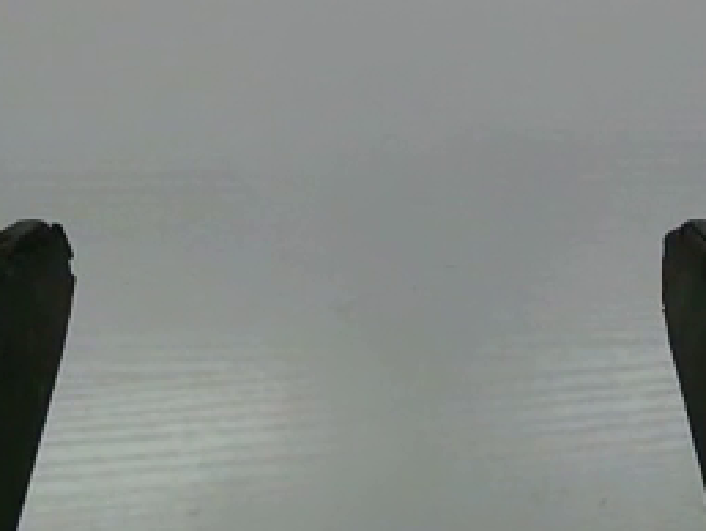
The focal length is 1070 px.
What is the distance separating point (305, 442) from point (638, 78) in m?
0.18

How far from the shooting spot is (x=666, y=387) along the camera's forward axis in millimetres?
360

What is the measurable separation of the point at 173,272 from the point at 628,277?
154 millimetres

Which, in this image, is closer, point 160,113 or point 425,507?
point 425,507

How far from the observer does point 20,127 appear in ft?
1.22

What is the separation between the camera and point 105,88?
376mm

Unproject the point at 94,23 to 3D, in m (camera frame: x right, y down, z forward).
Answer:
(-0.093, -0.087, 0.381)

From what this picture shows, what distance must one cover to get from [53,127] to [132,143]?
28 mm

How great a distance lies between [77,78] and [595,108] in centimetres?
18.5

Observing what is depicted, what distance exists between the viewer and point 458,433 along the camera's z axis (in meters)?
0.35

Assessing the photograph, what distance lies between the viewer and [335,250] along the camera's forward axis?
36.6cm

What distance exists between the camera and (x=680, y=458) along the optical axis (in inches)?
14.00

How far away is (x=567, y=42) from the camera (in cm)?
38.8

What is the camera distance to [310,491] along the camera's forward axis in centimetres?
34.8

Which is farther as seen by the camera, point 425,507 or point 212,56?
point 212,56

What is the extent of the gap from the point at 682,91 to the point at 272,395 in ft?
0.60

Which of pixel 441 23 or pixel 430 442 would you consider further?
pixel 441 23

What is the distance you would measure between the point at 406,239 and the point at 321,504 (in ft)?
0.30

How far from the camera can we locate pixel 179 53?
14.97 inches

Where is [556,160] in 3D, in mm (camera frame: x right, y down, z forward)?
(73, -38, 378)

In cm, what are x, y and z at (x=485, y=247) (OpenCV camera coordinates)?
(4.6, -0.7, 36.9)
